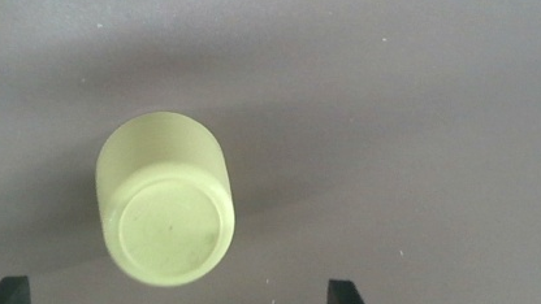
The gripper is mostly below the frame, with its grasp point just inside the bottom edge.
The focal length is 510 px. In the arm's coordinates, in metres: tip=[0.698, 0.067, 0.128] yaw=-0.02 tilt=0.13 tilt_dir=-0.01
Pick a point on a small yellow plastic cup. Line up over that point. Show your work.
Small yellow plastic cup: at (167, 213)
Where the gripper would land: (176, 236)
Error right in the image ≈ -0.003 m
Error up in the image ≈ 0.010 m
Image right, in the arm's axes = (cos(yaw), sin(yaw)) = (cos(-0.02), sin(-0.02)) = (1.000, -0.020)
Image up, in the arm's axes = (-sin(yaw), cos(yaw)) = (0.020, 1.000)
Move = error right × image right + error up × image up = -0.003 × (1.000, -0.020) + 0.010 × (0.020, 1.000) = (-0.003, 0.010) m
Target = tip + move = (0.698, 0.067) + (-0.003, 0.010) = (0.695, 0.077) m
Length of the move = √((-0.003)² + 0.010²) = 0.010 m
Already lined up (within 0.02 m)? 0.010 < 0.02, so yes
